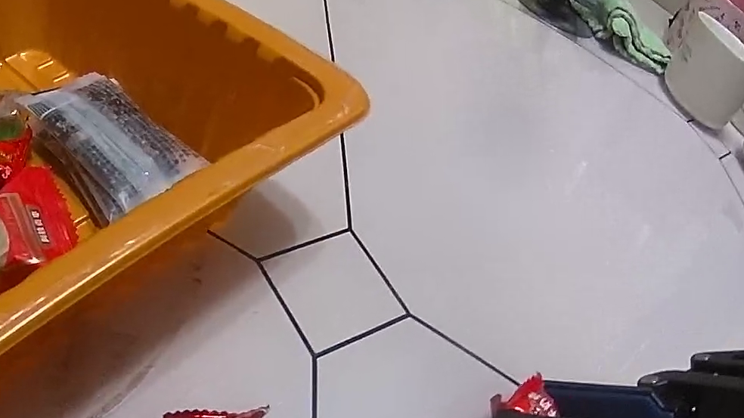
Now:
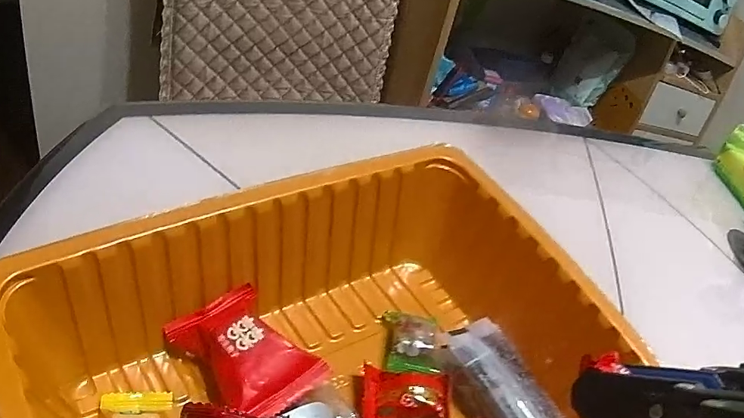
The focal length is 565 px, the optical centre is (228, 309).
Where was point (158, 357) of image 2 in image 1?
out of view
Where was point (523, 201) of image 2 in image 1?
out of view
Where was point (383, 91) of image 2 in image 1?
out of view
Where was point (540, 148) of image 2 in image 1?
out of view
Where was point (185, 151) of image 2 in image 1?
out of view
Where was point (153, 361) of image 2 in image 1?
out of view
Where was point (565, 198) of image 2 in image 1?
out of view
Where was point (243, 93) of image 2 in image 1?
out of view
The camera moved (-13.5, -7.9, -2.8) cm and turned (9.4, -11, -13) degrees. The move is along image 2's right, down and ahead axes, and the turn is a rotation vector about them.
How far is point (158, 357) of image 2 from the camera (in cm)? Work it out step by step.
Same point in image 1: out of view, so can't triangulate
Estimated depth ~ 27.6 cm
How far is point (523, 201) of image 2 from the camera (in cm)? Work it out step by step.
Same point in image 1: out of view, so can't triangulate
Estimated depth ~ 39.5 cm
